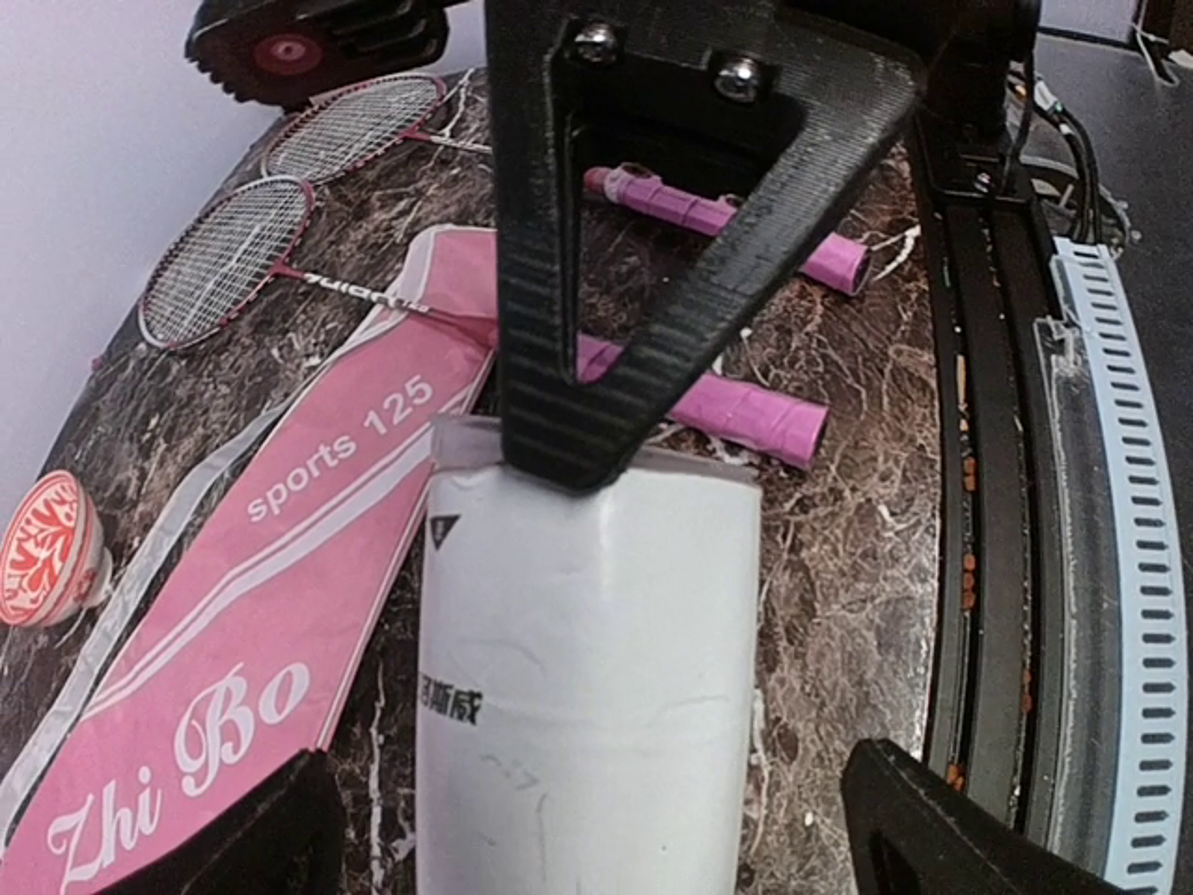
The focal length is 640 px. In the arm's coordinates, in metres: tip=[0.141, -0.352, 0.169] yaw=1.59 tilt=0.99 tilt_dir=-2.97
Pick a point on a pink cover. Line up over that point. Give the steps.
Pink cover: at (230, 681)
Where the gripper would land: (596, 789)
Gap right in the picture ~ -0.227 m
Gap up in the picture ~ 0.046 m
Picture right, in the arm's axes = (cos(yaw), sin(yaw)) = (cos(1.59), sin(1.59)) = (-0.019, 1.000)
Picture up, in the arm's axes = (-sin(yaw), cos(yaw)) = (-1.000, -0.019)
Move = gap right * picture right + gap up * picture up = -0.227 * (-0.019, 1.000) + 0.046 * (-1.000, -0.019) = (-0.042, -0.228) m
Goal = tip + move = (0.141, -0.352) + (-0.042, -0.228) = (0.099, -0.580) m
Distance to move = sqrt((-0.042)**2 + (-0.228)**2) = 0.232 m
Lined up to begin with (within 0.02 m)? 0.232 >= 0.02, so no
